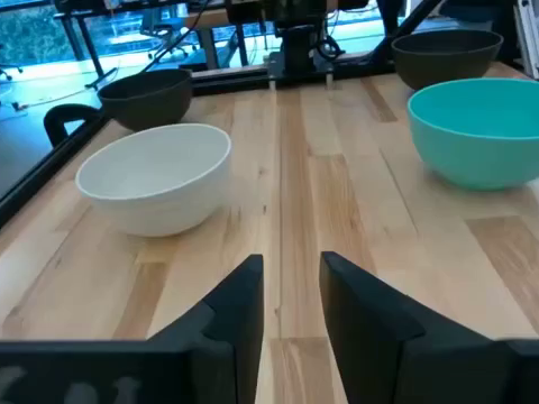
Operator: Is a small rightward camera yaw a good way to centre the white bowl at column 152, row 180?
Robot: No
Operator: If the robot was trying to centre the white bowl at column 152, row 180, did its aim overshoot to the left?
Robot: No
